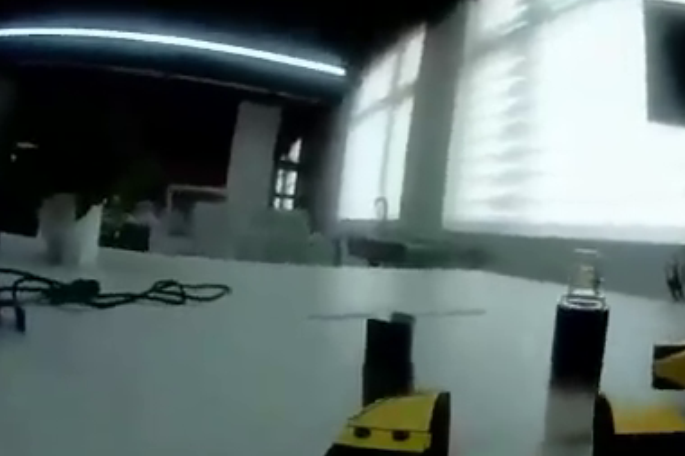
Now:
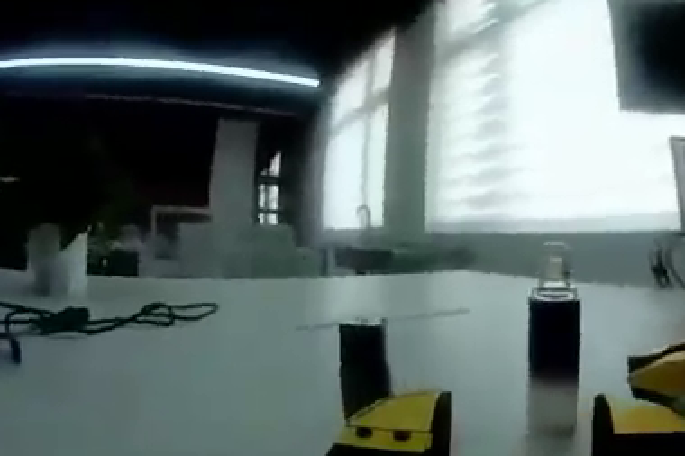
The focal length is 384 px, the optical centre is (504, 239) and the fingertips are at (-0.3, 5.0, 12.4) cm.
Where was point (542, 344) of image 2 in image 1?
[565, 352]
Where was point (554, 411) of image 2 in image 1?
[570, 419]
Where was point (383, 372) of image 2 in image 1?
[407, 370]
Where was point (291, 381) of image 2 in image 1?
[302, 371]
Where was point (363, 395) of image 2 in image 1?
[383, 393]
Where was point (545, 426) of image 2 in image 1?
[560, 434]
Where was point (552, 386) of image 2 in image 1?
[571, 394]
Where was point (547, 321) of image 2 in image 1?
[572, 329]
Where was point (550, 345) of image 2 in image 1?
[573, 353]
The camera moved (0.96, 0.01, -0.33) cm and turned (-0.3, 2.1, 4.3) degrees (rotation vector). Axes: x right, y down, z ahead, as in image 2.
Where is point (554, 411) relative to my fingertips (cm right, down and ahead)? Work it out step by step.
Match in image 1: (570, 419)
Lens distortion: too large to triangulate
Estimated depth ≈ 21.6 cm
Right of the camera ≈ 3.0 cm
Down from the camera ≈ 10.5 cm
From the fingertips = (right, down, depth) - fingertips = (3.0, 10.5, 21.6) - (-0.3, 5.0, 12.4) = (3.3, 5.5, 9.2) cm
Would closing now pinch that exact spot? no
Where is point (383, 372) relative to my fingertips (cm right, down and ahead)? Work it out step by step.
Match in image 1: (407, 370)
Lens distortion: too large to triangulate
Estimated depth ≈ 18.2 cm
Right of the camera ≈ -6.2 cm
Down from the camera ≈ 6.8 cm
From the fingertips = (right, down, depth) - fingertips = (-6.2, 6.8, 18.2) - (-0.3, 5.0, 12.4) = (-5.9, 1.8, 5.8) cm
Would closing now pinch that exact spot? no
